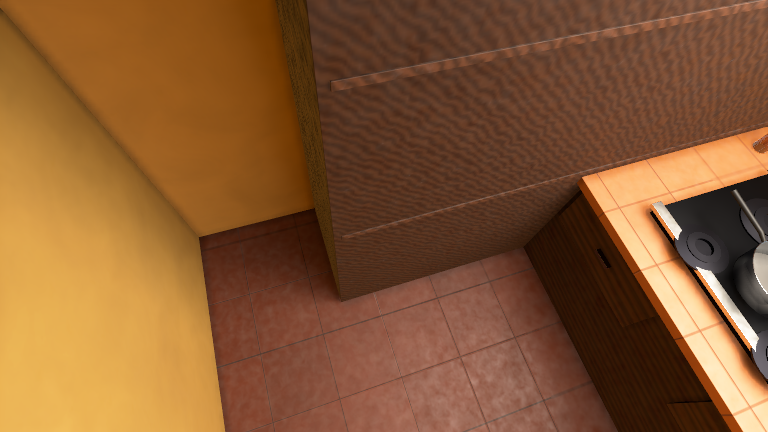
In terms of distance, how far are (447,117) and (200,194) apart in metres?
1.582

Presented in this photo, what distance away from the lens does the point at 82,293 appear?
114.0 cm

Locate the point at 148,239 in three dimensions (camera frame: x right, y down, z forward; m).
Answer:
(-1.019, 0.102, 1.714)

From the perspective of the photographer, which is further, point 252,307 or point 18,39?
point 252,307

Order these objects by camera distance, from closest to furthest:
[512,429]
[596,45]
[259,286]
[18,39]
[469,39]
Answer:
[469,39] → [596,45] → [18,39] → [512,429] → [259,286]

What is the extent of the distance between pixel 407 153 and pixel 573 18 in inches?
20.60

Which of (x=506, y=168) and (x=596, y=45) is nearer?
(x=596, y=45)

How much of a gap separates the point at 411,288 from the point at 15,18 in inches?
81.61

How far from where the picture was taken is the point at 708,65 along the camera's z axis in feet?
4.218

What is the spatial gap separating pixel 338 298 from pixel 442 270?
2.200 feet

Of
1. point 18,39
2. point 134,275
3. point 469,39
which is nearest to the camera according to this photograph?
point 469,39

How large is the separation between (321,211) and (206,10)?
93.9 centimetres

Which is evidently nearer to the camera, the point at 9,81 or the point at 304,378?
the point at 9,81

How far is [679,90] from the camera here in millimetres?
1375

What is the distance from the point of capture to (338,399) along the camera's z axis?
2.152 m

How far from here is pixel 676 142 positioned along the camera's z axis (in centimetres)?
182.0

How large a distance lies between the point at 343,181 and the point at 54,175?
2.756 feet

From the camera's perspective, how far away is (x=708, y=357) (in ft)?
4.872

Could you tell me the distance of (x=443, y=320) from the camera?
2383 millimetres

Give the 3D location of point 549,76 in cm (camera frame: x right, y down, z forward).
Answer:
(44.4, -37.4, 106.2)

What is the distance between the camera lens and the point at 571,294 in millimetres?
2259

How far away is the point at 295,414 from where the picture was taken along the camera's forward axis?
2.106 m

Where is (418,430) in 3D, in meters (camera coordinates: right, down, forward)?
(0.184, 1.142, 2.110)
